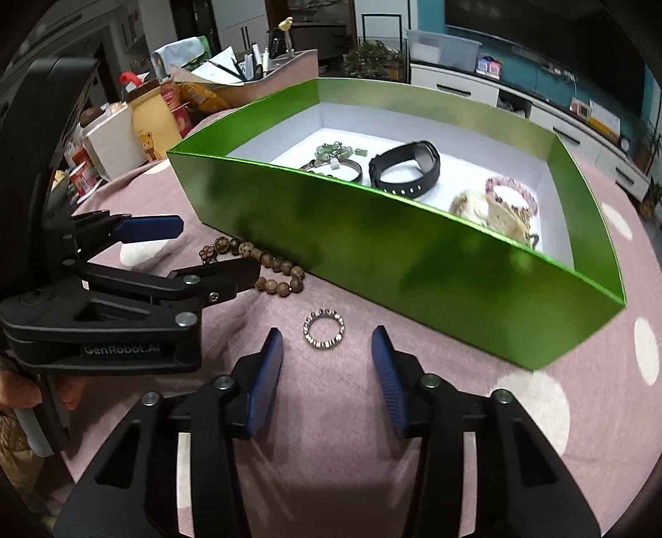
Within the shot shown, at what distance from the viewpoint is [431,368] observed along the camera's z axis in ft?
0.38

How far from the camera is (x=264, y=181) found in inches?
4.42

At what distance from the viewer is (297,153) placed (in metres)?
0.26

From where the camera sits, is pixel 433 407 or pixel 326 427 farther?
pixel 326 427

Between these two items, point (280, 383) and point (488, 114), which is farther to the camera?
point (488, 114)

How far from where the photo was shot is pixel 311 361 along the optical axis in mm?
125

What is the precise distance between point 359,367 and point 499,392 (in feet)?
0.23

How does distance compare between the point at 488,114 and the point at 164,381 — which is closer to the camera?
the point at 164,381

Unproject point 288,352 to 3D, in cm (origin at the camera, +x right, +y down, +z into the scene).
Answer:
(-2.1, 4.4, 12.9)

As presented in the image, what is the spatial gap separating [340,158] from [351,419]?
0.727 ft

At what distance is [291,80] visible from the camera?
385 mm

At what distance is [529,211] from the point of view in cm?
17.0

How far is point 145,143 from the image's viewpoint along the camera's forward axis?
0.29m

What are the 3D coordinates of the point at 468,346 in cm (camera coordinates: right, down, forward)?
(7.7, 4.2, 11.9)

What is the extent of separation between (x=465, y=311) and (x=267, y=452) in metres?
0.11

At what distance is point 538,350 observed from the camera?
3.44 inches

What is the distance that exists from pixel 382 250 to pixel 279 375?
8.0 centimetres
